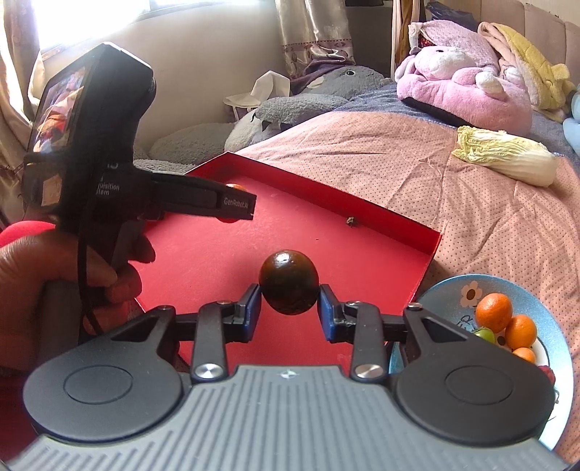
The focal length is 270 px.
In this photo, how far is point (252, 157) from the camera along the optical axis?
458 millimetres

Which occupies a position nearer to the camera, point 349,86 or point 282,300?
point 282,300

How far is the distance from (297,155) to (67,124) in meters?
0.385

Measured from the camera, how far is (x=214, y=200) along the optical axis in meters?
0.146

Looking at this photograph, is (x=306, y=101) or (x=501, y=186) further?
(x=306, y=101)

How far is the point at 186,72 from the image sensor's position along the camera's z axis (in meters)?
1.068

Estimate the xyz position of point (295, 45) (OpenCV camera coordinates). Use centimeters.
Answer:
(3.4, -106.9, 133.3)

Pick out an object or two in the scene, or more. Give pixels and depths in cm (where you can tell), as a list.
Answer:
- mandarin (235, 186)
- dark brown round fruit (289, 287): 12.6 cm
- tray (203, 254): 29.6 cm
- blue flowered plate (460, 286): 21.4 cm

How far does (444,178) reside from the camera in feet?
1.207

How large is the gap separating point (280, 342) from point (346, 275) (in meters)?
0.094

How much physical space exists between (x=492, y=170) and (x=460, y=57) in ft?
1.119

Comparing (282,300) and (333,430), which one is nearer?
(333,430)

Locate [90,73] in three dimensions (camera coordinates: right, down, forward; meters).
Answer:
(-0.082, -0.064, 0.075)

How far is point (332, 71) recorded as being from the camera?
1216 mm

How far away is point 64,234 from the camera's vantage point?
9.7 cm

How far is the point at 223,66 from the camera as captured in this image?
46.75 inches

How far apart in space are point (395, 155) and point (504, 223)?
214 mm

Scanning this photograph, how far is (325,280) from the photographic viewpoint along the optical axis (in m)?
0.256
